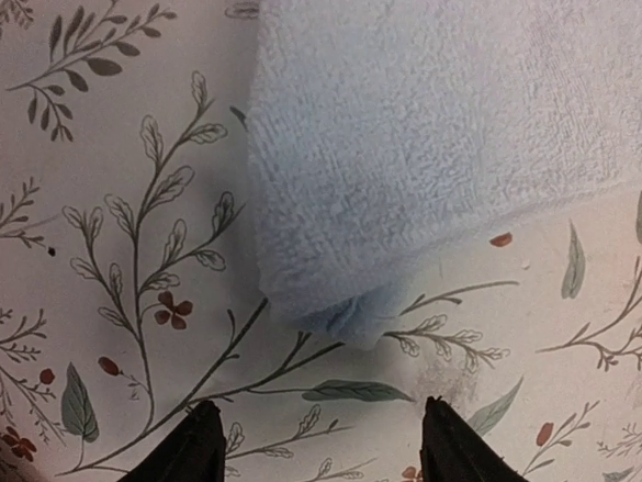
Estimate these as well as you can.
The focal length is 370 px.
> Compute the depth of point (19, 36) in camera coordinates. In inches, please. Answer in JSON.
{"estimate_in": 4}
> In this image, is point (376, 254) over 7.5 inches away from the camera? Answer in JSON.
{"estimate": false}
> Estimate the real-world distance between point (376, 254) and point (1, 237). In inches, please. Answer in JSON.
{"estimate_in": 5}
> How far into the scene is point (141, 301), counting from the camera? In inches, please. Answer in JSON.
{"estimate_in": 4}
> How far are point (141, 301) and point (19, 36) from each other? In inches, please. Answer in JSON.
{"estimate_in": 4}
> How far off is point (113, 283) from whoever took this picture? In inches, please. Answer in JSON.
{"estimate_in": 4}
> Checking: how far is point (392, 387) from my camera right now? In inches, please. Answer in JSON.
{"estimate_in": 4}
